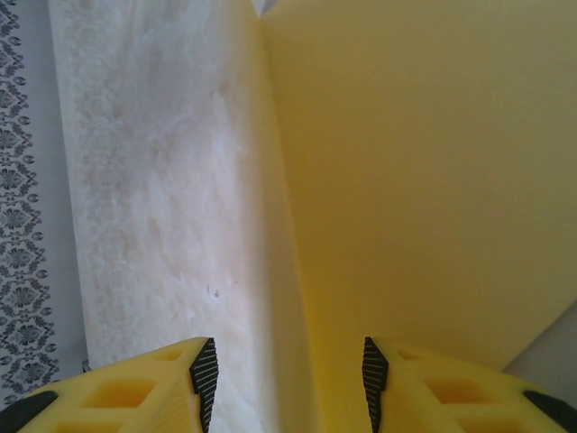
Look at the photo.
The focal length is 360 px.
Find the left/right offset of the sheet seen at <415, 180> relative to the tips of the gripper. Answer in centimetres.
right 3.3
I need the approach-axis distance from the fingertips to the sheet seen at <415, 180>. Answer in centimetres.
2.0
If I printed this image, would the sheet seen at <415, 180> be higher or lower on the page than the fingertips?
higher
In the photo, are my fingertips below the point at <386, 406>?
no
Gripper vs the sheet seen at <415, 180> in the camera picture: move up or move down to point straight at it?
up
